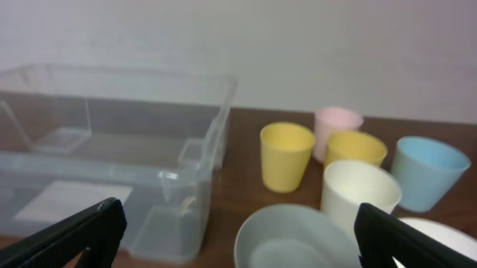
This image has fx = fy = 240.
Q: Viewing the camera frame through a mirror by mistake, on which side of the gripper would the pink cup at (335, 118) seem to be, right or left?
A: Left.
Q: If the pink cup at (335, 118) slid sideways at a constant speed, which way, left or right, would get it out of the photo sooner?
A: Right.
